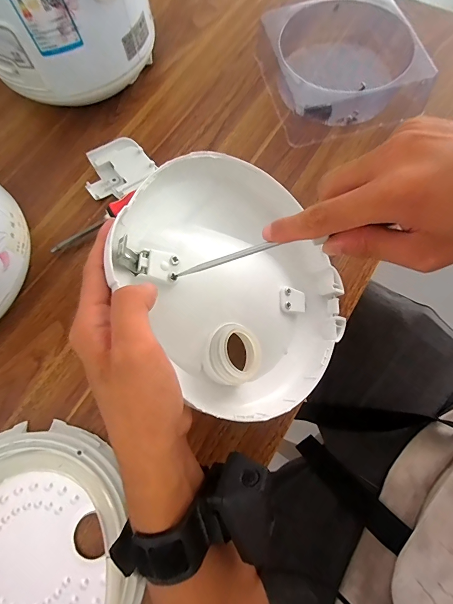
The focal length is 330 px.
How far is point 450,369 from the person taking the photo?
44.8 centimetres

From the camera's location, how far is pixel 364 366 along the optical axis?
1.530ft

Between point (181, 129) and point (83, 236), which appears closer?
point (83, 236)

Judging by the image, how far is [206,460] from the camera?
0.971ft

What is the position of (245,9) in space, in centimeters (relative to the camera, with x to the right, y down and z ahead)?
(2.8, -43.0, 49.0)

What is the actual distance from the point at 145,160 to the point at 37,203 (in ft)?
0.44

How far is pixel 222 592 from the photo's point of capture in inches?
8.78

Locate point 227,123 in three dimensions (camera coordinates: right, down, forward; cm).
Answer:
(0.1, -22.3, 41.5)

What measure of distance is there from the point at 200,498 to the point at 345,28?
582 millimetres

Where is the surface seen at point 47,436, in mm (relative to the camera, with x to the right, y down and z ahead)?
(-157, 117, 291)

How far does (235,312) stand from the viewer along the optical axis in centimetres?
26.7

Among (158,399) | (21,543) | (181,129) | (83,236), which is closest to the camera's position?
(158,399)

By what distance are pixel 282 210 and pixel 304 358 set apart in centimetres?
14.0

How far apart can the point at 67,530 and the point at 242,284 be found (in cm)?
25.2

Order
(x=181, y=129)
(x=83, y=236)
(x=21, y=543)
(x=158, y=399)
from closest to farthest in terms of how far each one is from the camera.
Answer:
(x=158, y=399)
(x=21, y=543)
(x=83, y=236)
(x=181, y=129)

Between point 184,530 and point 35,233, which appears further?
point 35,233

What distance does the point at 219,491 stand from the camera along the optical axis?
19.5 centimetres

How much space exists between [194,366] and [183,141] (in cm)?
29.5

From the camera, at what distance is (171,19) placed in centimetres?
48.1

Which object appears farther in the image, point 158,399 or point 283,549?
point 283,549

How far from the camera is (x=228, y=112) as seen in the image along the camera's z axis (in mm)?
422

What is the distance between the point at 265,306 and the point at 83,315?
154mm

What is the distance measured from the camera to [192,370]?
0.25 metres
